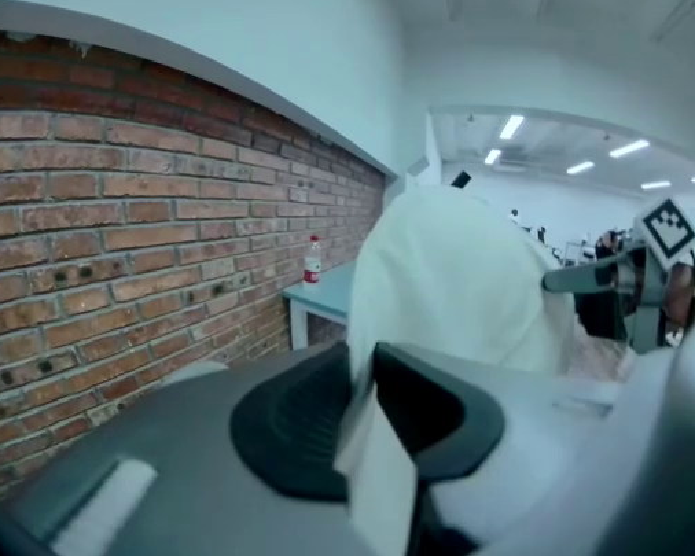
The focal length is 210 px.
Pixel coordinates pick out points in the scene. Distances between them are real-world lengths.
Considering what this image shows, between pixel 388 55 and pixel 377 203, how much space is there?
3.846 ft

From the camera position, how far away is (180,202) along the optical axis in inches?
16.73

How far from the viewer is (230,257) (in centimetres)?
60.6

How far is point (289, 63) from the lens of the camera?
0.41 meters

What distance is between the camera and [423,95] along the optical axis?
135.8 centimetres

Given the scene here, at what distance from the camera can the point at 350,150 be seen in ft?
3.18

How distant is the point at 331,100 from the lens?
0.63 meters

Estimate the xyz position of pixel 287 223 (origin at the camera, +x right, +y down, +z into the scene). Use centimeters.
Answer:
(-24.2, -21.6, 79.5)

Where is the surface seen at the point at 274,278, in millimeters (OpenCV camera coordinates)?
(-289, 4, 801)

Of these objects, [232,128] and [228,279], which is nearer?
[232,128]

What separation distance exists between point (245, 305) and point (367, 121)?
1073 mm

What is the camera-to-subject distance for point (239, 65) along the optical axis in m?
0.30

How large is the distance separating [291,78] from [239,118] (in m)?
0.20

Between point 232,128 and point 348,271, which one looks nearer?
point 232,128

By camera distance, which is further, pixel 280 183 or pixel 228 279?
pixel 280 183

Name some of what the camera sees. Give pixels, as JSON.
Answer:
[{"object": "white cushion", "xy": [459, 278]}]

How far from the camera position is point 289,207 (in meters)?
0.78

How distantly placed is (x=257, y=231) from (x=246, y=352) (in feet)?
1.49
